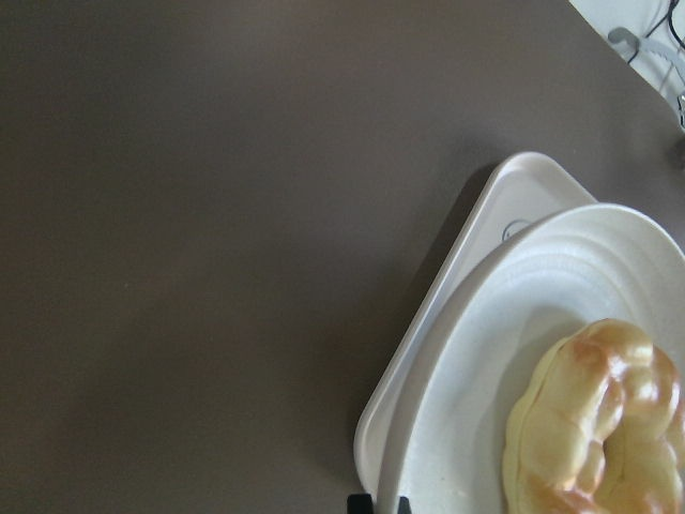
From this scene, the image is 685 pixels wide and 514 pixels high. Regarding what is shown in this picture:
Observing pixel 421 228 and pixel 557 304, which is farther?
pixel 421 228

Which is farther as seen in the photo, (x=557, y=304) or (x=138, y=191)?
(x=138, y=191)

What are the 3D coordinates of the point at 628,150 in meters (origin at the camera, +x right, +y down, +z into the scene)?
(0.221, -0.085, 0.385)

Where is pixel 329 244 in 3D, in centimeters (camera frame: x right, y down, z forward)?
(-0.8, -0.9, 27.8)

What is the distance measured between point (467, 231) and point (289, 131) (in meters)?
0.125

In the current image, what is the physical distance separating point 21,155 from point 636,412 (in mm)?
285

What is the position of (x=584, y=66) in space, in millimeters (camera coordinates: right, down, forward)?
(182, -145, 374)

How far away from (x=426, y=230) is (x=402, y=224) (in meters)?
0.016

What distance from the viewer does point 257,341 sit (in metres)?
0.259

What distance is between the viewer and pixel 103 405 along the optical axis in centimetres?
23.0

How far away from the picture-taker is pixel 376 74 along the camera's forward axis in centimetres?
30.1

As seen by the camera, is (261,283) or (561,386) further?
(261,283)

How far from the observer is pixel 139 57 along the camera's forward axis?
24.9cm

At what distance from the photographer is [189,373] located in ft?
0.805

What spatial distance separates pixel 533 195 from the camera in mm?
341

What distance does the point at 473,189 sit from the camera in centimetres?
31.9

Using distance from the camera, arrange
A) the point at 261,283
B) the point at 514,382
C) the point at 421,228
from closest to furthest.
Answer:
the point at 514,382
the point at 261,283
the point at 421,228

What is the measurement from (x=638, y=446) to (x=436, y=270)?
5.46 inches

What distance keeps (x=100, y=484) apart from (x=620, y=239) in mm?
254

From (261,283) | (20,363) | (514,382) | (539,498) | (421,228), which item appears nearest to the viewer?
(539,498)

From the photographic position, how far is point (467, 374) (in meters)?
0.187

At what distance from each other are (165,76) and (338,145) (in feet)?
0.321

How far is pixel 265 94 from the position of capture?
0.272m
